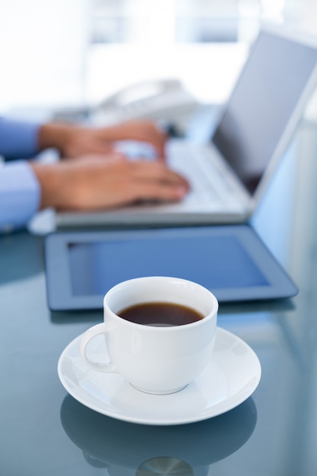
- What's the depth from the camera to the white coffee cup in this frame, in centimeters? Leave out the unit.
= 65.7
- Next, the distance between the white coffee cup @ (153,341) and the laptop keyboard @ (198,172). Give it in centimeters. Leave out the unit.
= 60.1
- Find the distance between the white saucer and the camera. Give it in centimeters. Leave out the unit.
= 67.7
